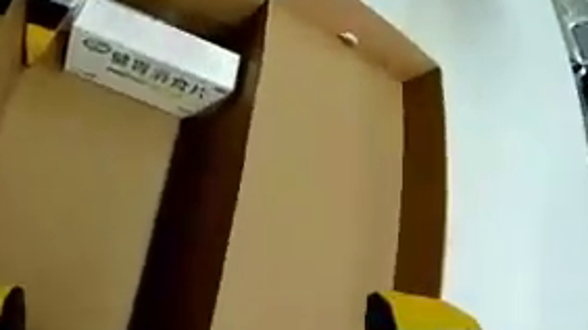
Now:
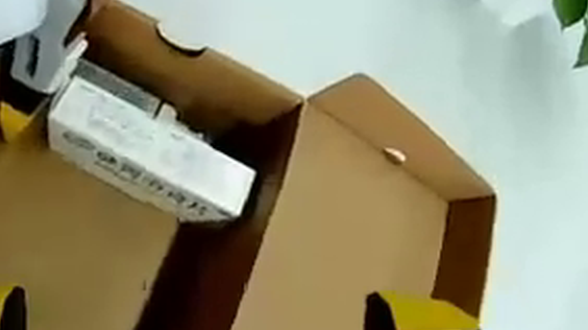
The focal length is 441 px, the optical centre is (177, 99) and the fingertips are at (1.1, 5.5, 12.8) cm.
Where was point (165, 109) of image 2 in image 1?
[161, 19]
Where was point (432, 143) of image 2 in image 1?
[379, 24]
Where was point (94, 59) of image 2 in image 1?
out of view
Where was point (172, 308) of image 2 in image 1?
[186, 188]
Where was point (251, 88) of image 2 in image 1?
out of view
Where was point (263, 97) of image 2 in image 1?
out of view
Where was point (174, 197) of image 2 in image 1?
[177, 85]
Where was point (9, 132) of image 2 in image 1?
[32, 57]
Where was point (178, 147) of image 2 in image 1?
[177, 39]
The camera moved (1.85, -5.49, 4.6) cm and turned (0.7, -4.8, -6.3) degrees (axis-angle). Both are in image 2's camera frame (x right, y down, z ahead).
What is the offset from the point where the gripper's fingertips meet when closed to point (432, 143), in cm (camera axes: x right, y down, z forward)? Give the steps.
Match in image 1: (379, 24)
Lens distortion: too large to triangulate
Depth by eye: about 28.5 cm
Right of the camera: about 18.8 cm
Down from the camera: about 3.2 cm
Offset = (right, down, depth) - fingertips = (18.8, 3.2, 28.5) - (1.1, 5.5, 12.8) = (17.7, -2.3, 15.7) cm
Between the fingers? no
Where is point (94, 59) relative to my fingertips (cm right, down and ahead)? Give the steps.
Match in image 1: out of view, so can't triangulate
Depth by eye: about 27.9 cm
Right of the camera = (x - centre x) * depth / focal length = (94 - 177) * 27.9 / 441 = -5.3 cm
Down from the camera = (y - centre y) * depth / focal length = (59 - 99) * 27.9 / 441 = -2.5 cm
Offset = (right, down, depth) - fingertips = (-5.3, -2.5, 27.9) - (1.1, 5.5, 12.8) = (-6.4, -8.0, 15.1) cm
Between the fingers? no
